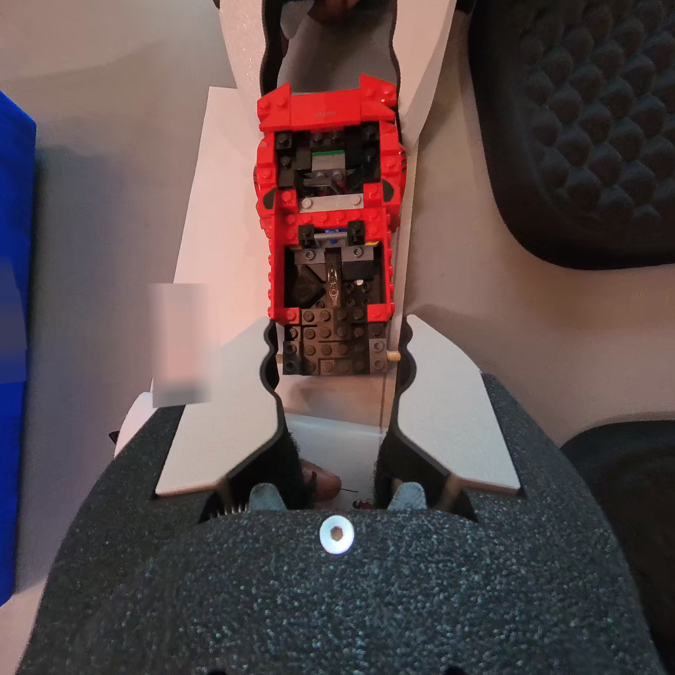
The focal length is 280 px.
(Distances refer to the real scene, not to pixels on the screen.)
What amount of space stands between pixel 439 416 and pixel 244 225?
0.14 metres

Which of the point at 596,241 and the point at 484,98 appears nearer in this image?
the point at 596,241

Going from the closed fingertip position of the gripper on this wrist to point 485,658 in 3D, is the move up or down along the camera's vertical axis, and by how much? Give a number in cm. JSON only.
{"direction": "down", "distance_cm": 5.1}

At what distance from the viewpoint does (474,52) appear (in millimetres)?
159

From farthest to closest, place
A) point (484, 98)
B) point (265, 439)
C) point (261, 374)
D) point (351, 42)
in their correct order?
point (351, 42)
point (484, 98)
point (261, 374)
point (265, 439)

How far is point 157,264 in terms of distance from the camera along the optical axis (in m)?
0.16

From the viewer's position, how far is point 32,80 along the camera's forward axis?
0.19 m

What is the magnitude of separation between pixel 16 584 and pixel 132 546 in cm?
17.6

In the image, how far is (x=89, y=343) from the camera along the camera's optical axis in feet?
0.52

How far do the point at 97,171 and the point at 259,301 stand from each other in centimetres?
13.5

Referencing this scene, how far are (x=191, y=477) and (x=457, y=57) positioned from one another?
24.4 centimetres

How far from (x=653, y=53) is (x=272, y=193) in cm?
19.4

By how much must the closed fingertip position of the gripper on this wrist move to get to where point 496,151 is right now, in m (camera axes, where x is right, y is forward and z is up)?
(0.083, 0.004, 0.088)

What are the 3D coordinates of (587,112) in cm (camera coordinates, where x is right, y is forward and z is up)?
(11.9, 13.5, 10.7)

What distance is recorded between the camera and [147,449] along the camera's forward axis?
0.227 ft

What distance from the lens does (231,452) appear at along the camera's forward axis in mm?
68

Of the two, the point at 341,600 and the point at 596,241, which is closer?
the point at 341,600

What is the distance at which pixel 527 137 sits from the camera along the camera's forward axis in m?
0.14

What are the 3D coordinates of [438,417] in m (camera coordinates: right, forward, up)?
(0.027, 0.076, -0.022)

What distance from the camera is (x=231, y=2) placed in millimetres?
124

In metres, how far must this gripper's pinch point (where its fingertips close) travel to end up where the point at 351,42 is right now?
0.17

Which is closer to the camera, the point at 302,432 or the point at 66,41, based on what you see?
the point at 302,432

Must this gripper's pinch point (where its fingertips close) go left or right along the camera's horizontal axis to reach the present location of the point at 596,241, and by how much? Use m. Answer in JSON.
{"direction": "right", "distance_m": 0.119}

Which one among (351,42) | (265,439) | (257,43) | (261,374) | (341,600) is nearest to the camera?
(341,600)

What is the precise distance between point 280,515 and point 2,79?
1.076 feet

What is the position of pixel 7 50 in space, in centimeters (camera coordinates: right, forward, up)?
(-22.6, 19.4, 19.6)

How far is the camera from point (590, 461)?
4.79 inches
